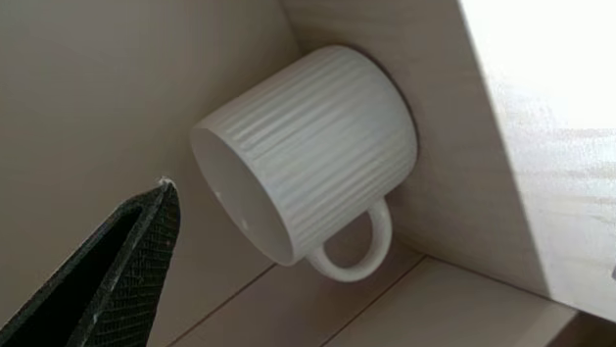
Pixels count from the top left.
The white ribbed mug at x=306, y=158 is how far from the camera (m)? roughly 0.324 meters
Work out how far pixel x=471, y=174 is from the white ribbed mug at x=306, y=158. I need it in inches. roughly 3.6 inches
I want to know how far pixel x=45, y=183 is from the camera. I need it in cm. roughly 34.5 centimeters
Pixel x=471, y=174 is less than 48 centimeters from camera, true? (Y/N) Y
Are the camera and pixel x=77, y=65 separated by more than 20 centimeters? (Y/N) Y
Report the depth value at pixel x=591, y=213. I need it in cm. roughly 28.3 centimeters
